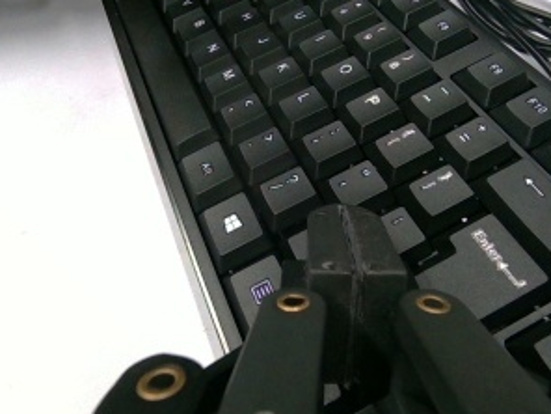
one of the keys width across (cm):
1.7
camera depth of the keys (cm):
14.1
